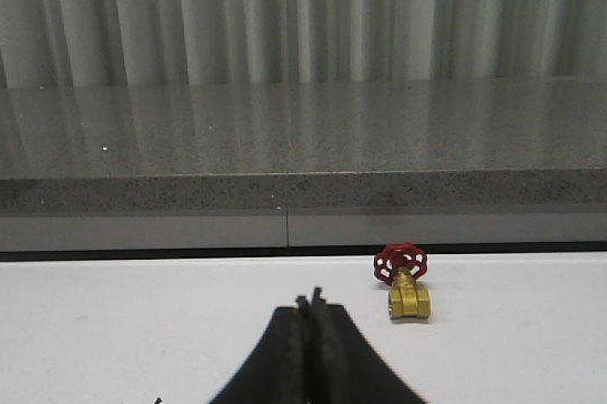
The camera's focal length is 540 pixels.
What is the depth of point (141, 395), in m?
0.404
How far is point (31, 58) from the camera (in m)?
1.130
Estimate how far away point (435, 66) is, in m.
1.103
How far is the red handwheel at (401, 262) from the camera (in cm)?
51.9
